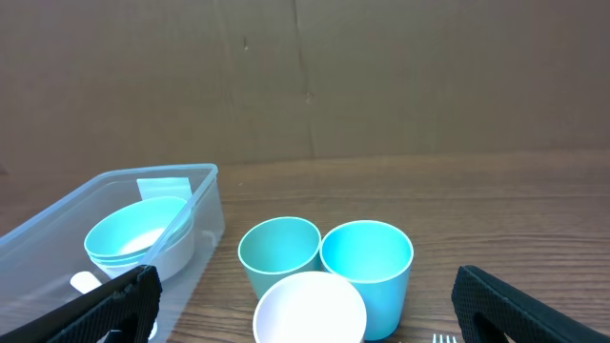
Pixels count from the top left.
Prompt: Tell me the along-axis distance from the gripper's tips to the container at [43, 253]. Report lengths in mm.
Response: 202

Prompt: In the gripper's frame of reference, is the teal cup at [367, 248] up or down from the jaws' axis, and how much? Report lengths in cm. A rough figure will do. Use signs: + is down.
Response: 12

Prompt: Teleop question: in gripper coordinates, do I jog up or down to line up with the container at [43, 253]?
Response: down

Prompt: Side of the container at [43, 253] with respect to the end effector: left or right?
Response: left

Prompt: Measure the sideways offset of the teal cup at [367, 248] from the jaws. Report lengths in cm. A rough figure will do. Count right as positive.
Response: 6

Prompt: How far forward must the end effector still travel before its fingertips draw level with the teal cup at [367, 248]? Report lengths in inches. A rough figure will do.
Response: 7

